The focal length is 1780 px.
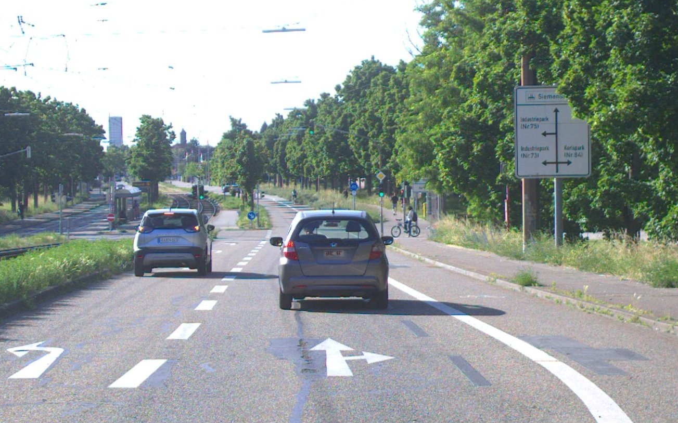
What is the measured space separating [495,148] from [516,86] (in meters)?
9.75

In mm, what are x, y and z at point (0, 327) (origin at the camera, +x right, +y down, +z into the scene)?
(-4326, 1476, 22733)

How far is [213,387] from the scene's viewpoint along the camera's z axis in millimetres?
15057

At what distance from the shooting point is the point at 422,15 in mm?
73817

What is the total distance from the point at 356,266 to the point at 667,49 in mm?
8031

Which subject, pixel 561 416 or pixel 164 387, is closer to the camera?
pixel 561 416

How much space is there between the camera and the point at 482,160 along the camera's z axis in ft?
217

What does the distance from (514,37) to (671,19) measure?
117ft

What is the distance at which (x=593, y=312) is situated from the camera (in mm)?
24745

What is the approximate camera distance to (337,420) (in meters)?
12.7

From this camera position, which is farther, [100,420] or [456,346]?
[456,346]

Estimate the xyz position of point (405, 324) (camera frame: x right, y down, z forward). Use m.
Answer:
(0.84, 1.41, 22.44)

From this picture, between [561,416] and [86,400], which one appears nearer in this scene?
[561,416]

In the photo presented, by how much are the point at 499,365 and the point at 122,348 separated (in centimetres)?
429

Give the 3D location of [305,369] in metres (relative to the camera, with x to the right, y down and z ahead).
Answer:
(-0.32, 1.47, 16.64)

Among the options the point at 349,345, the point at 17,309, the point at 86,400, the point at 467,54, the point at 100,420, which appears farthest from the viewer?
the point at 467,54

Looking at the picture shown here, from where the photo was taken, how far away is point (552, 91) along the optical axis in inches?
1968

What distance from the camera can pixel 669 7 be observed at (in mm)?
29595

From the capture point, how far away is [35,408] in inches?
534

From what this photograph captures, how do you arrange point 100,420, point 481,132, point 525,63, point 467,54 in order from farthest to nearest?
1. point 467,54
2. point 481,132
3. point 525,63
4. point 100,420

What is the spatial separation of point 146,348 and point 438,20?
2226 inches

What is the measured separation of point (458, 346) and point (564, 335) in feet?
6.54

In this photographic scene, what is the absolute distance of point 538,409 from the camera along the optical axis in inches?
524
